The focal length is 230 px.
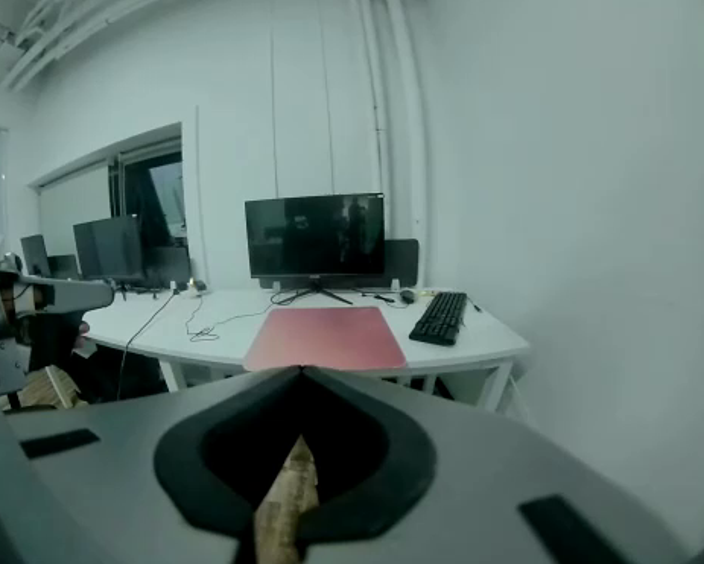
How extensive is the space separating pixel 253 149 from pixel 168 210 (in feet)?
2.819

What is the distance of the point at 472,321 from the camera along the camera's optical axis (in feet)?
2.771

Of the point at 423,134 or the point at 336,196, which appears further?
the point at 423,134

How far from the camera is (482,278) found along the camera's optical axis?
39.87 inches

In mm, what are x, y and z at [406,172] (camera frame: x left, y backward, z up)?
(-306, -1150, 570)

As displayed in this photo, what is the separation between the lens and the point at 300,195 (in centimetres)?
114.7

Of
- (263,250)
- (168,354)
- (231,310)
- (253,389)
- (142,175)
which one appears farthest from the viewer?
(142,175)

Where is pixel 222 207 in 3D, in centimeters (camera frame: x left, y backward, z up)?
(71.6, -111.3, 41.4)

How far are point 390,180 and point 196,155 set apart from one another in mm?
1101

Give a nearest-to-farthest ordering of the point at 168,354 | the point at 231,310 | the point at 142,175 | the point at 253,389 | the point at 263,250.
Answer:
1. the point at 253,389
2. the point at 168,354
3. the point at 231,310
4. the point at 263,250
5. the point at 142,175

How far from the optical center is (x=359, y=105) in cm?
104.7

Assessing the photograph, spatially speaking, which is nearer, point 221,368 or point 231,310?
point 221,368

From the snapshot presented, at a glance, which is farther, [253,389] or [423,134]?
[423,134]

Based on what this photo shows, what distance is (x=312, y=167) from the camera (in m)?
1.115

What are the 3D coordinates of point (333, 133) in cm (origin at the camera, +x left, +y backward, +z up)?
(7.2, -107.6, 78.7)

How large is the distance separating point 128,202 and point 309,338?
182.0 centimetres

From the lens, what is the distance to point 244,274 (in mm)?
1223

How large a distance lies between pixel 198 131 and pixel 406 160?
3.949ft

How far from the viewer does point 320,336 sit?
2.448 feet

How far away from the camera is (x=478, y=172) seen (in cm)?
94.8

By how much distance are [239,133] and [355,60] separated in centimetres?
78.7

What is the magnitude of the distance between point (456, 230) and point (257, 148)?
117.9 centimetres

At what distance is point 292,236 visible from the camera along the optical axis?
0.980 meters
